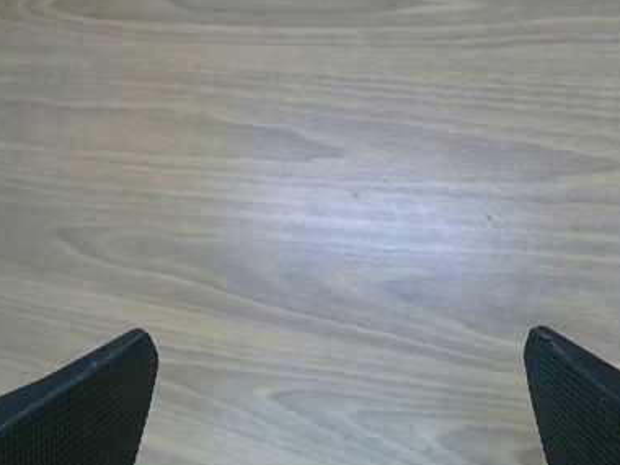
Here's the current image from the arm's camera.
Query: Point (0, 415) is how far from the camera?
Result: About 3.9 in
Query: Point (178, 124) is how far from the camera?
Result: About 14.9 in
Query: Point (265, 92) is how far from the camera?
Result: About 14.0 in
Query: Point (436, 177) is how far from the camera?
Result: About 12.1 in
Query: Point (57, 7) is how far from the camera?
Result: About 17.0 in
Query: Point (309, 12) is how far from the camera?
Result: About 13.8 in
Query: Please report the distance between the lens and point (514, 64).
Result: About 11.8 in
